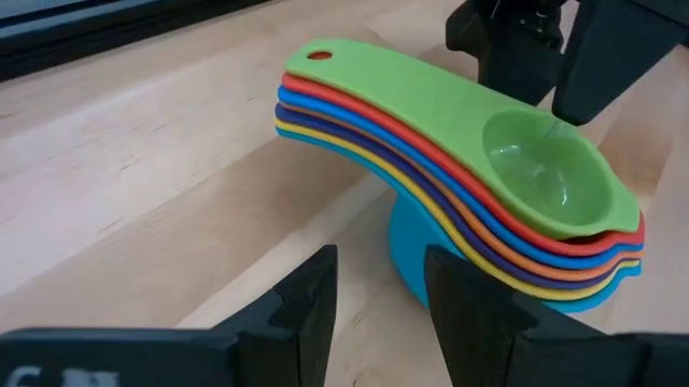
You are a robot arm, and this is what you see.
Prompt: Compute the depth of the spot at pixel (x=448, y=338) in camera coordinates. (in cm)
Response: 8.7 cm

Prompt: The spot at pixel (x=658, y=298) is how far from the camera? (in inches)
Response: 7.6 in

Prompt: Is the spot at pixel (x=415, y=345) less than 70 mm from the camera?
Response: no

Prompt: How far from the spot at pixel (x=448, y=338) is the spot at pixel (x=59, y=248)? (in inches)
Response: 5.7 in

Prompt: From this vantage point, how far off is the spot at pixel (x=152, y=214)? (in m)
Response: 0.149 m

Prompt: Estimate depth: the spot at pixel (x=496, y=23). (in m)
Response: 0.190 m

